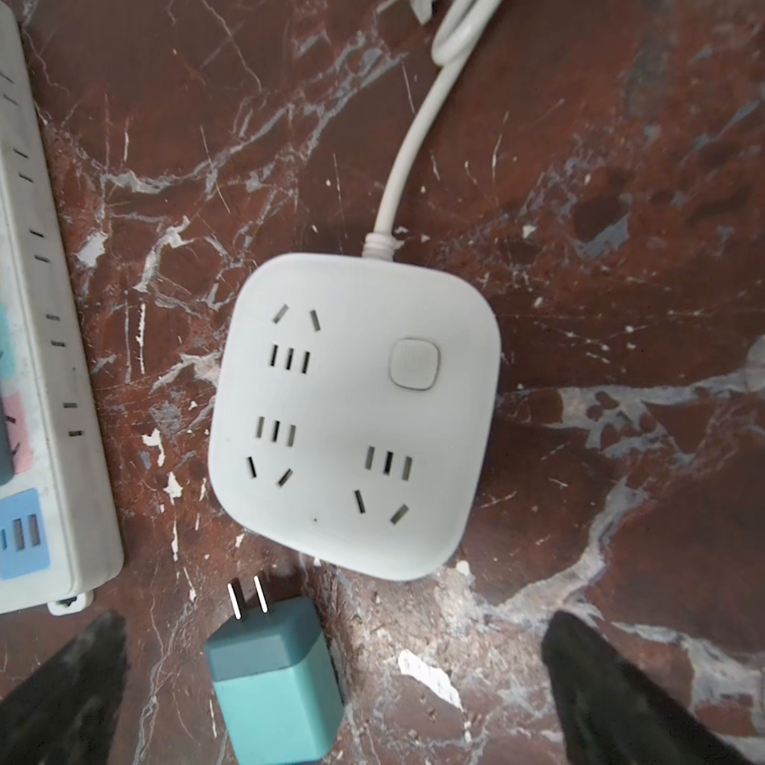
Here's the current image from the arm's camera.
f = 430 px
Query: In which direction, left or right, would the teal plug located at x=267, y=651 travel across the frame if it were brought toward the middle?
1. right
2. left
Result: 1
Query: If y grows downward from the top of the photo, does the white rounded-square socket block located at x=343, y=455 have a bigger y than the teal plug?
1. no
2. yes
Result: 1
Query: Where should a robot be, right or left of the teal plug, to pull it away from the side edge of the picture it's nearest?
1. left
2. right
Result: 2
